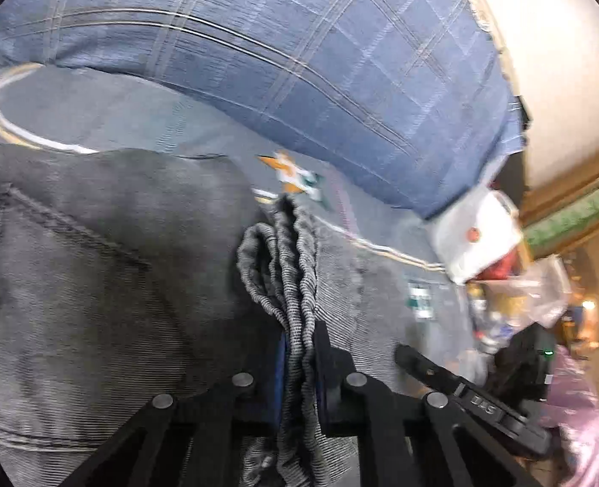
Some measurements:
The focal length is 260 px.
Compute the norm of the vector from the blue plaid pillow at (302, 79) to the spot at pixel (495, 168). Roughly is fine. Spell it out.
Fifty-six centimetres

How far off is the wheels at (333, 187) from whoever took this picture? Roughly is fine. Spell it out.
Not in frame

